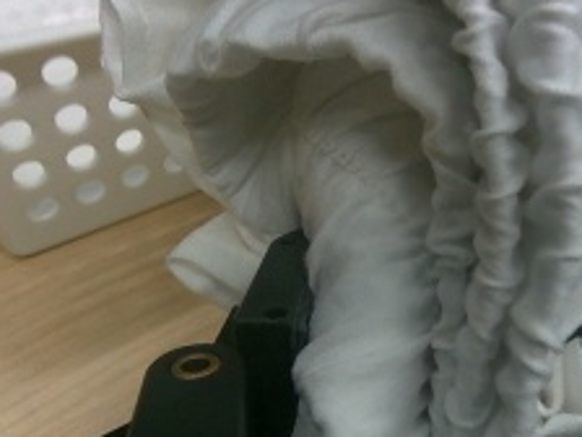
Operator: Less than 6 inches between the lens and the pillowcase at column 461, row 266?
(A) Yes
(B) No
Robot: A
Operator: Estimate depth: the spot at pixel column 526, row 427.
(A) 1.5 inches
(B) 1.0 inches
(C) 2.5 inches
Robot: C
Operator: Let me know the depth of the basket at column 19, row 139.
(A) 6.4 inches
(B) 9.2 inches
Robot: A
